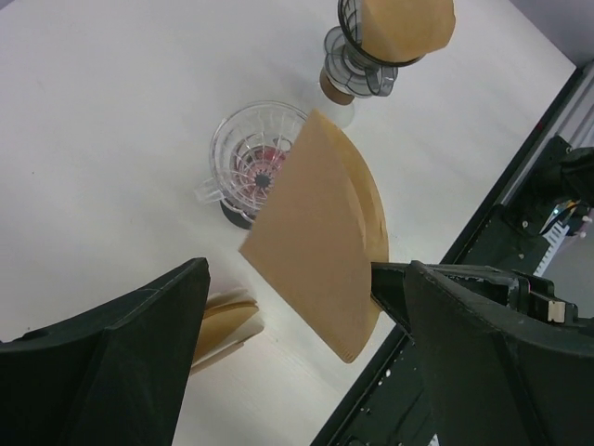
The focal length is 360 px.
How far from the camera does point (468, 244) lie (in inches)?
22.91

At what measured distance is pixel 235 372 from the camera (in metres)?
0.484

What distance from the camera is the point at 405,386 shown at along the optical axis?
0.526 meters

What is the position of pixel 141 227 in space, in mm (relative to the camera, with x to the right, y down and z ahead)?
(-215, 5, 484)

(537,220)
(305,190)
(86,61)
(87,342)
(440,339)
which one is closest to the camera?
(87,342)

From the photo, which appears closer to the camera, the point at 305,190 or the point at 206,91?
the point at 305,190

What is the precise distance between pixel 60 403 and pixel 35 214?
1.635ft

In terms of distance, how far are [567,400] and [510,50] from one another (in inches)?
30.17

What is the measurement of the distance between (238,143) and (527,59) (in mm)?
614

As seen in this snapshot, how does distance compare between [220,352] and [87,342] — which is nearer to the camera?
[87,342]

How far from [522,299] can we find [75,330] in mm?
188

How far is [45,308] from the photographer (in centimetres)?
44.7

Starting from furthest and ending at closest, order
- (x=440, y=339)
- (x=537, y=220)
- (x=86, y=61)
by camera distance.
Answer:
(x=537, y=220)
(x=86, y=61)
(x=440, y=339)

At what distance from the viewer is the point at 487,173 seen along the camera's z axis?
23.91 inches

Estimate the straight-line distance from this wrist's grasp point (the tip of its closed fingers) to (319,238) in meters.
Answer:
0.061

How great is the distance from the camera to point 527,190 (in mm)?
604

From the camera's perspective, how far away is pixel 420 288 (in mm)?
125

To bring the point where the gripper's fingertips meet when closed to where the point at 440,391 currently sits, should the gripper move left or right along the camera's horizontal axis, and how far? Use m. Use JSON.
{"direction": "right", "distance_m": 0.040}

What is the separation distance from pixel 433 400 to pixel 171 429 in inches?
3.23

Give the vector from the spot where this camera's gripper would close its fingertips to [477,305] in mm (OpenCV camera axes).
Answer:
(45, 2, -54)

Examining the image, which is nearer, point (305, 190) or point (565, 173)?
point (305, 190)

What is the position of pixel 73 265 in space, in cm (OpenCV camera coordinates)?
(-29.2, 5.3, 46.1)

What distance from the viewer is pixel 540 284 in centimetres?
18.0

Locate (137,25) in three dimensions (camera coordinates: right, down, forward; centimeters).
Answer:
(-23.7, -28.6, 51.8)

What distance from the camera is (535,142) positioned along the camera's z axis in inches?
25.07

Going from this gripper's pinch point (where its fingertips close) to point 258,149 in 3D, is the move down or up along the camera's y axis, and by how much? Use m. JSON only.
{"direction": "up", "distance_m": 0.094}

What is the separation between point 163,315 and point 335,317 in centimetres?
12.7
